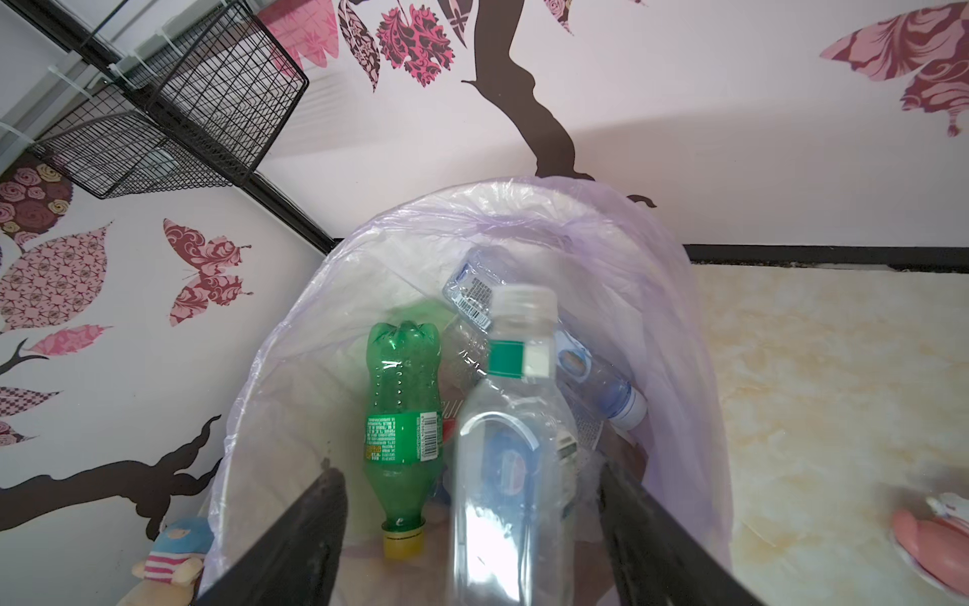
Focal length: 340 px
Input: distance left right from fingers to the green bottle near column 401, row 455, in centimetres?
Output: 6 cm left
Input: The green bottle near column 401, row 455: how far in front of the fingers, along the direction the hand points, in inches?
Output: 5 in
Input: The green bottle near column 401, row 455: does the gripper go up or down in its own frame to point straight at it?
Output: down
